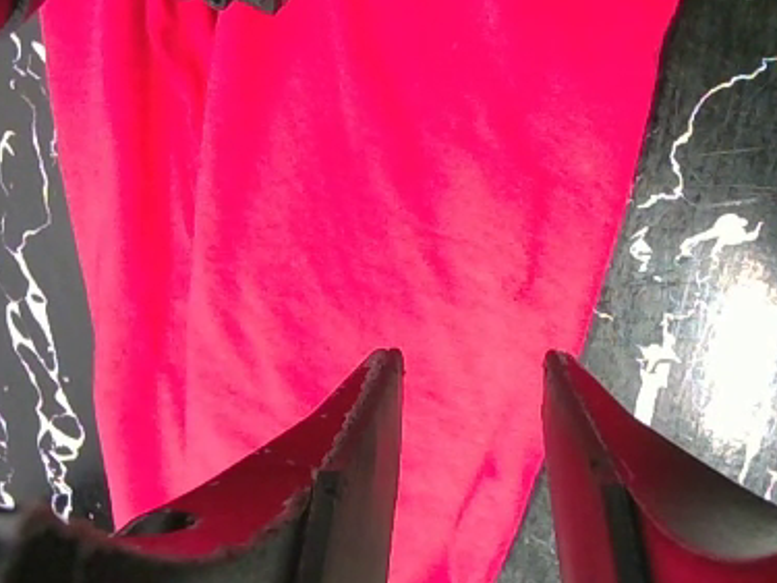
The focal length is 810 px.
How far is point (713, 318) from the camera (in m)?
0.246
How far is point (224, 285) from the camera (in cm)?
28.7
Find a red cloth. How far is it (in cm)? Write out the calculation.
Location: (388, 162)
Opposite edges: (59, 134), (605, 269)
Apparent span = √((605 - 59)² + (269 - 134)²) = 562 px
Real span ≈ 19.3 cm
Distance = focal length · real span / apparent span = 810 · 19.3 / 562 = 27.8 cm
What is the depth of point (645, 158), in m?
0.237
